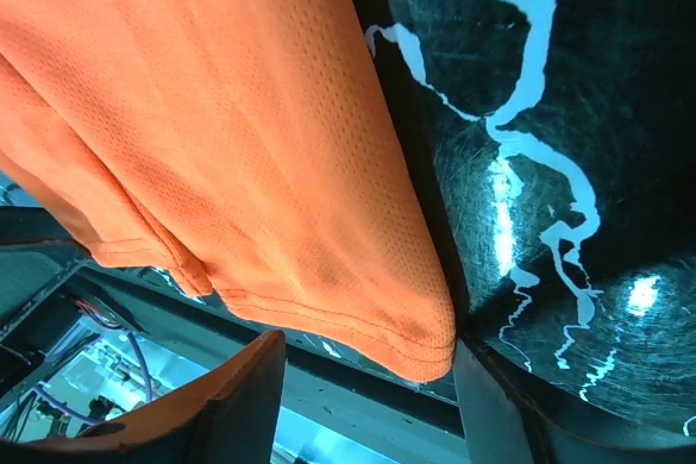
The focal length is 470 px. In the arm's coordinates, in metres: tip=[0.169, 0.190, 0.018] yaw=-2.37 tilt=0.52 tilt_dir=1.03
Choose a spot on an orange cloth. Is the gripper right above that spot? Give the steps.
Orange cloth: pixel (204, 132)
Spot straight below the gripper: (372, 330)
Gap right in the image: about -0.048 m
Gap up in the image: about 0.059 m
Image right, in the arm's axes = (cos(yaw), sin(yaw)) = (cos(-2.37), sin(-2.37)) = (-0.717, -0.697)
Image up, in the arm's axes = (-sin(yaw), cos(yaw)) = (0.697, -0.717)
Move = gap right * image right + gap up * image up = -0.048 * (-0.717, -0.697) + 0.059 * (0.697, -0.717) = (0.076, -0.009) m
Goal = tip + move = (0.169, 0.190) + (0.076, -0.009) = (0.245, 0.181) m
Length of the move = sqrt(0.076^2 + (-0.009)^2) = 0.077 m
Lined up (within 0.02 m)? 0.077 >= 0.02, so no
